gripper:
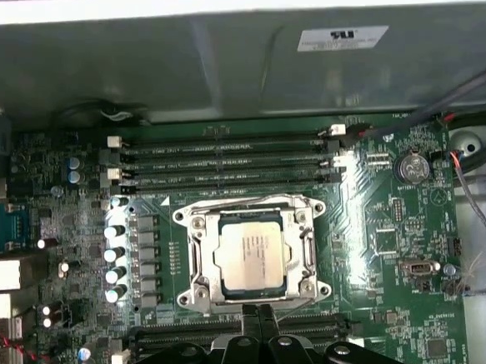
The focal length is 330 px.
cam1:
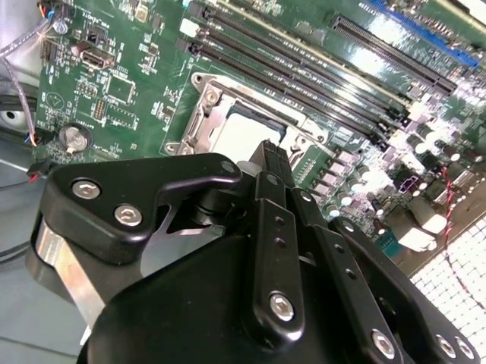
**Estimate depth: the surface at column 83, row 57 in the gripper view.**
13.0 cm

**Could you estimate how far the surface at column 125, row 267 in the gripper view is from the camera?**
22.0 cm

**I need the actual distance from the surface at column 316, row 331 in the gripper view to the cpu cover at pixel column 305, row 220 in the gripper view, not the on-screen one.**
7.3 cm

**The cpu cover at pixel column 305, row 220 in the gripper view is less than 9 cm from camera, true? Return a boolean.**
false

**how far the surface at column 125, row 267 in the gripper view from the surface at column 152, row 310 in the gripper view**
3.3 cm

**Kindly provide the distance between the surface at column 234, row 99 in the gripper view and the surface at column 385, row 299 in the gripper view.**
16.6 cm

